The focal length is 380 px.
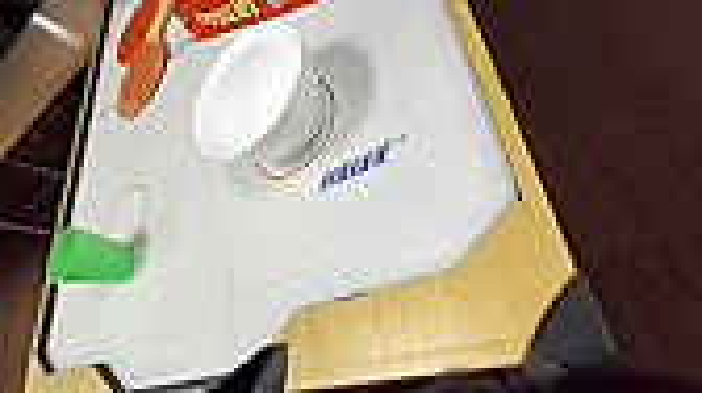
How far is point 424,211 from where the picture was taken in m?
0.297

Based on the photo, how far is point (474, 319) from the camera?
0.810ft

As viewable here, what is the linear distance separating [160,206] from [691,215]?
99.6 cm

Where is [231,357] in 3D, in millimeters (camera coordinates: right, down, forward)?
(-116, 159, 371)

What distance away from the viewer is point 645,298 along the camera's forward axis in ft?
2.551

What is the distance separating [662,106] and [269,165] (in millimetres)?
933

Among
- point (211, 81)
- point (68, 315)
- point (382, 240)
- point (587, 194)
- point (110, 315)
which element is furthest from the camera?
point (587, 194)

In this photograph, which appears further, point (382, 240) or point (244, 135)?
point (244, 135)

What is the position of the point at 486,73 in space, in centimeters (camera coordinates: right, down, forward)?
(10.4, -9.4, 28.9)

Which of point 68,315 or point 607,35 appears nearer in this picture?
point 68,315

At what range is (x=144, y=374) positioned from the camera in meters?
0.442

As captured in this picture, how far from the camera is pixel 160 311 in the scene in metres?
0.458

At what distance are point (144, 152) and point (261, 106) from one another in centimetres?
27.9

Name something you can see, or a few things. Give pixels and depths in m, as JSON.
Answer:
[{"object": "white bowl", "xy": [252, 98], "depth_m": 0.429}, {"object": "green bowl", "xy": [89, 252], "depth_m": 0.482}, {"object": "orange spoon", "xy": [135, 81], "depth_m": 0.702}]

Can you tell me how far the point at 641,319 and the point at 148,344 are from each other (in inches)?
35.39

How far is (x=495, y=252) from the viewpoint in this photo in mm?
252

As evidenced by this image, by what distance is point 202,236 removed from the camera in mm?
453

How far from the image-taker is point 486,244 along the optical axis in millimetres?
257
